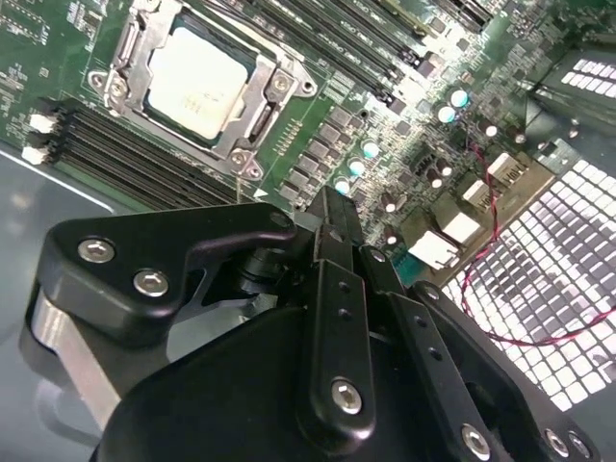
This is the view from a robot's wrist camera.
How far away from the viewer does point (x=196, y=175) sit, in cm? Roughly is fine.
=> 22 centimetres
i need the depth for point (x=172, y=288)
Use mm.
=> 71 millimetres
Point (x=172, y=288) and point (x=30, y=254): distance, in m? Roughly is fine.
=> 0.15 metres
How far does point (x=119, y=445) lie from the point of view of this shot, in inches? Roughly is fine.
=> 2 inches
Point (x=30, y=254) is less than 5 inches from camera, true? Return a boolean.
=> false
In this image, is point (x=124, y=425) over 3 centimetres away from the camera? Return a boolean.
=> true
